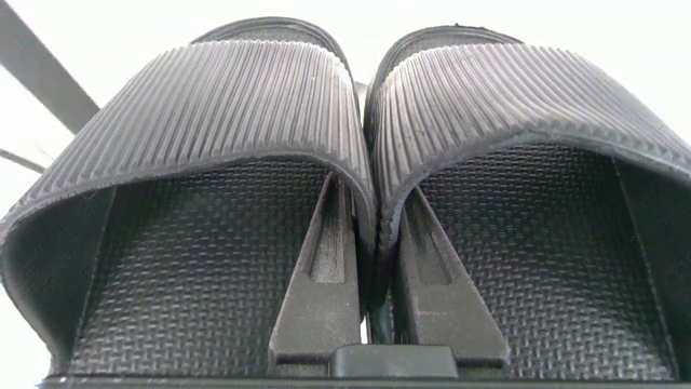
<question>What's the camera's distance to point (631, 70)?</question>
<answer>16.5 inches</answer>
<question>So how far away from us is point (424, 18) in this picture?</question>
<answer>15.8 inches</answer>
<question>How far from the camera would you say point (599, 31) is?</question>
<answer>15.5 inches</answer>
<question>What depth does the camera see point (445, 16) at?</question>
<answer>15.9 inches</answer>
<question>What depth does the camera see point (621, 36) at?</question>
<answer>15.4 inches</answer>
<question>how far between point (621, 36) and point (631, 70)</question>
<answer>2.0 inches</answer>
